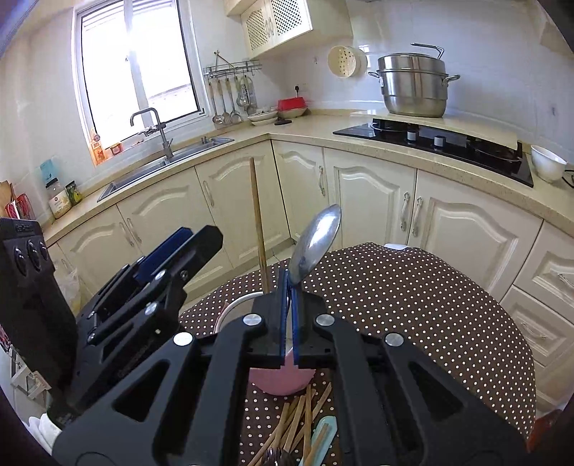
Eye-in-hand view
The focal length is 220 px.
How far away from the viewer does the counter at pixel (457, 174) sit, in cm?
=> 43.1 cm
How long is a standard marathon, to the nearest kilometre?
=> About 42 kilometres
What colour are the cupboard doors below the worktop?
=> Cream or off-white
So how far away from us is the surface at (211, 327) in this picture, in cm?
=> 29.7 cm
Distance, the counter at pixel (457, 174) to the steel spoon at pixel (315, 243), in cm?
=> 55.2 cm
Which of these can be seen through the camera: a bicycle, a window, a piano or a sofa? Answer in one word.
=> Window
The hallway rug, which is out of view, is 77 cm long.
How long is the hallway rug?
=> The hallway rug is 77 cm long.
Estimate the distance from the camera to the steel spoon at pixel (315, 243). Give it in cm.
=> 9.3 cm
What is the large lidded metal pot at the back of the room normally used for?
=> It is normally used for cooking or steaming food.
